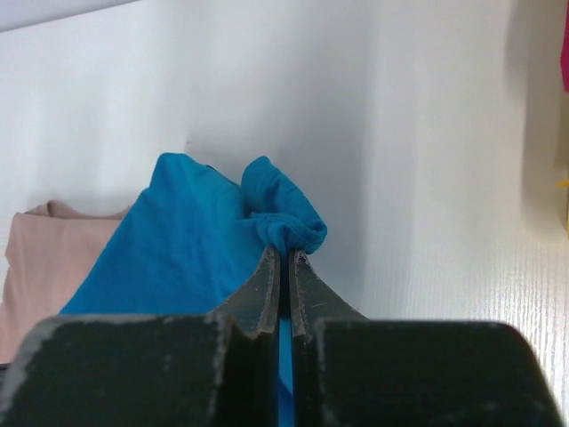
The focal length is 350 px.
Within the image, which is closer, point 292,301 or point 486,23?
point 292,301

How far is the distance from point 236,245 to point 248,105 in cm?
22.0

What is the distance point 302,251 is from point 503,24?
26.4cm

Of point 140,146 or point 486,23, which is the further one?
point 140,146

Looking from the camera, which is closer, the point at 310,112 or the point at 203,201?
the point at 203,201

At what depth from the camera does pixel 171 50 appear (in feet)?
1.28

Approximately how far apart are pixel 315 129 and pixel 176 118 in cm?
16.4

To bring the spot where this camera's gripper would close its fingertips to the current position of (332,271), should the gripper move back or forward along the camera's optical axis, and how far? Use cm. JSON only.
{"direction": "forward", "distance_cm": 15.8}

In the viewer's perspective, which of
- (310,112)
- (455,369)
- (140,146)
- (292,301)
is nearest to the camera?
(455,369)

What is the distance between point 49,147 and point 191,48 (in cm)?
24.9

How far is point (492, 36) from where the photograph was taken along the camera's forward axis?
0.27 meters

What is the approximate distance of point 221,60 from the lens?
1.197 ft

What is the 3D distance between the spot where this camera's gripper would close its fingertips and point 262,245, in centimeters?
1.3

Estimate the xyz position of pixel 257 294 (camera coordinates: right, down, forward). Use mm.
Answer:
(-9, 22, 93)

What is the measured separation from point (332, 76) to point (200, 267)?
206mm

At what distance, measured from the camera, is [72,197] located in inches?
17.27

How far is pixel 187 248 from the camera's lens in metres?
0.29

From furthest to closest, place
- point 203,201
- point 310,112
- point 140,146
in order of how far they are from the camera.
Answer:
point 140,146, point 310,112, point 203,201

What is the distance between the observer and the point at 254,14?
353 mm

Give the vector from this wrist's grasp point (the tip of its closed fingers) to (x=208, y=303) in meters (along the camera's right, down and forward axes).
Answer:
(-0.064, 0.056, 0.124)

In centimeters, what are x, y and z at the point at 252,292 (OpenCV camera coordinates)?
(-1.1, 2.2, 9.4)

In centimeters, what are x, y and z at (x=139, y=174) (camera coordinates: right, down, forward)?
(-17.7, -4.2, 40.0)

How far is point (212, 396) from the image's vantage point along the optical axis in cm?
3.2

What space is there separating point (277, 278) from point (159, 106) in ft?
1.15

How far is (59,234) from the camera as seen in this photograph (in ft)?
1.43

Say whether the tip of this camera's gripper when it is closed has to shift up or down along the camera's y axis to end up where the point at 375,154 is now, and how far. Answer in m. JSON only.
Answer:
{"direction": "up", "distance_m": 0.066}

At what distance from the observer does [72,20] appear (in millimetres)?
454
